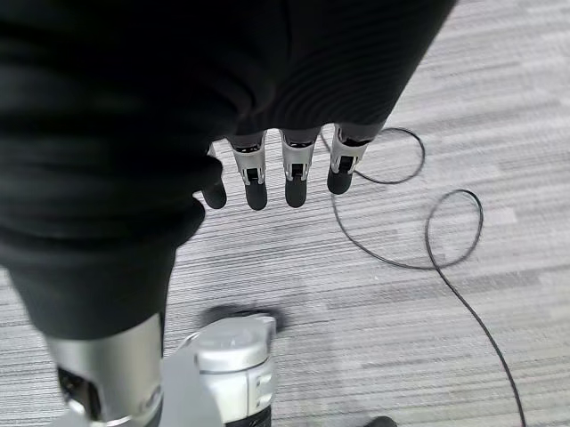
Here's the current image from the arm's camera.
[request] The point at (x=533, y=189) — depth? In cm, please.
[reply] 63.7 centimeters
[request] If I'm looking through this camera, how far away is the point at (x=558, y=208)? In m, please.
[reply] 0.626 meters
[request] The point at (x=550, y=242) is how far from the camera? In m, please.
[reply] 0.615 meters
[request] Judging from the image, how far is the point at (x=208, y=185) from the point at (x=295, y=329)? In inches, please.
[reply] 24.1 inches
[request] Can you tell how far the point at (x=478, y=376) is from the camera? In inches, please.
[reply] 23.1 inches
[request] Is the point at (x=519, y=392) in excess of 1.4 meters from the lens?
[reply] no
